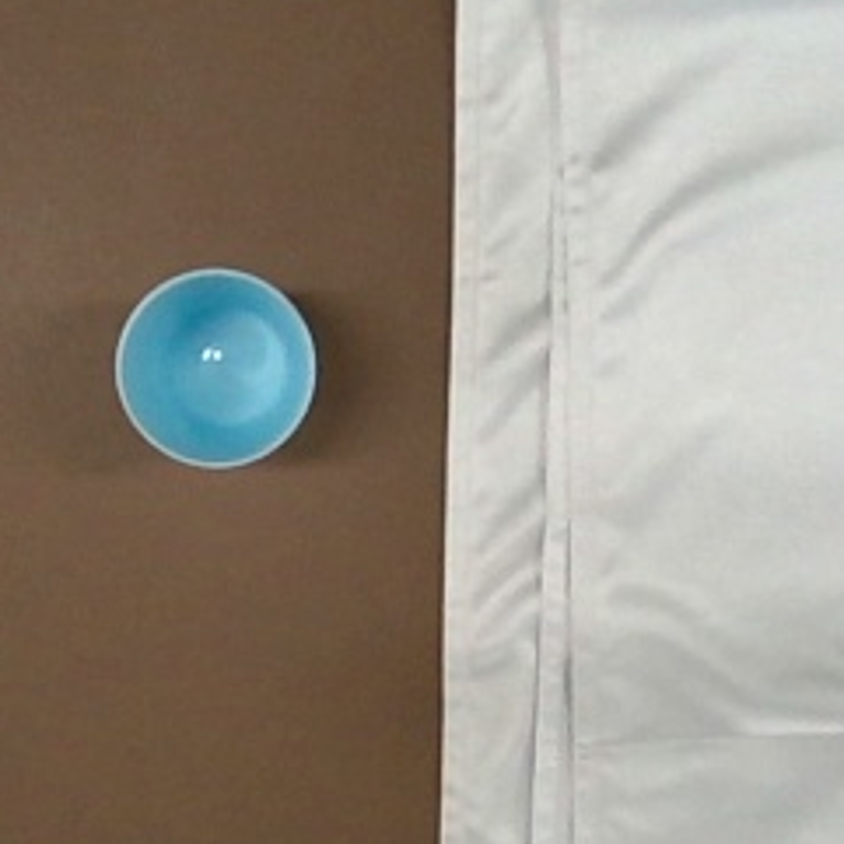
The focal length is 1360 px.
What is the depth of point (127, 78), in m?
0.599
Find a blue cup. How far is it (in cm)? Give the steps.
Position in the image: (211, 355)
Endpoints: (117, 369), (313, 369)
Size in the image = 313 - 117 = 196 px
True size ~ 8.3 cm
Depth = focal length * true size / size in the image = 1360 * 8.3 / 196 = 57.6 cm
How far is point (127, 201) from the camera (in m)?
0.604
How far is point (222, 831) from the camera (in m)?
0.622
